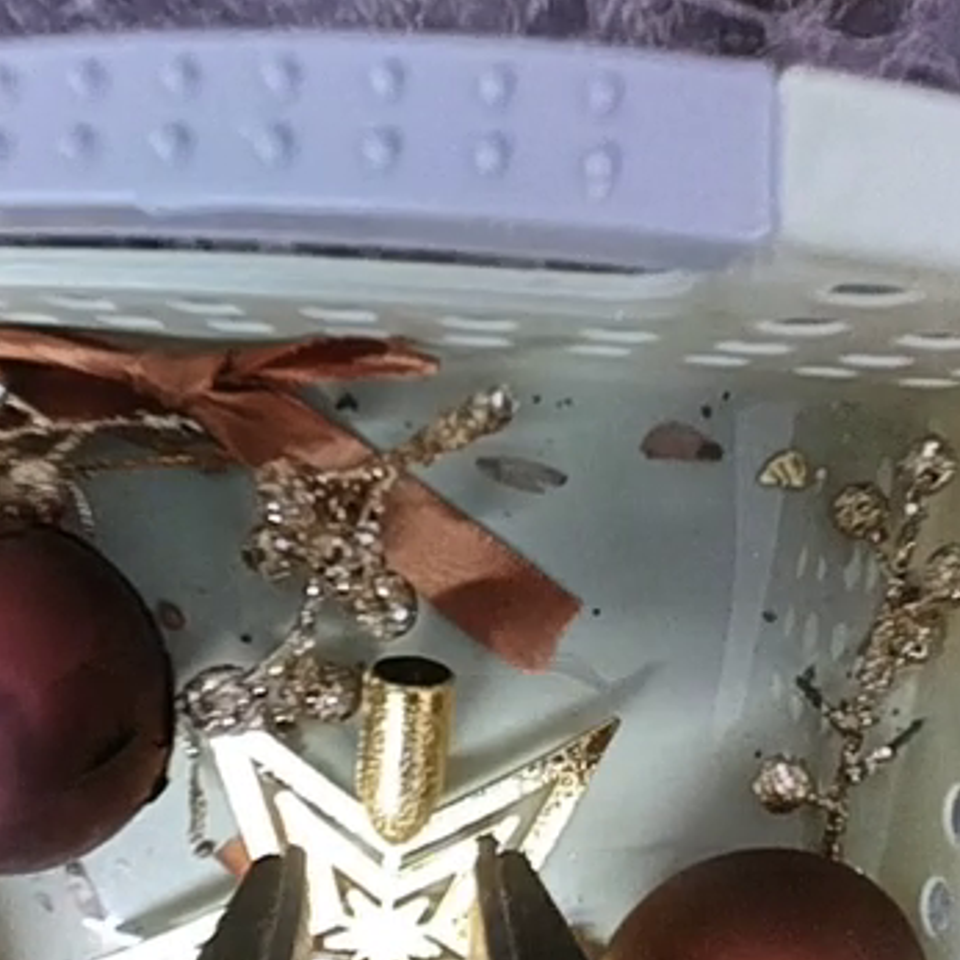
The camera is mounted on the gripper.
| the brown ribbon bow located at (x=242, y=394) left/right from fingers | 21 millimetres left |
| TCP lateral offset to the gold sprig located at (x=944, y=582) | 79 millimetres right |
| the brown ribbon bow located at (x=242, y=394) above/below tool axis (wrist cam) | 32 millimetres up |
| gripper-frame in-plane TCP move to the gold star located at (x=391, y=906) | 0 millimetres right / 39 millimetres down |
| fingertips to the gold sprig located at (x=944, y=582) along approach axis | 34 millimetres |
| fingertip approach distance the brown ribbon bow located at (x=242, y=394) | 59 millimetres |
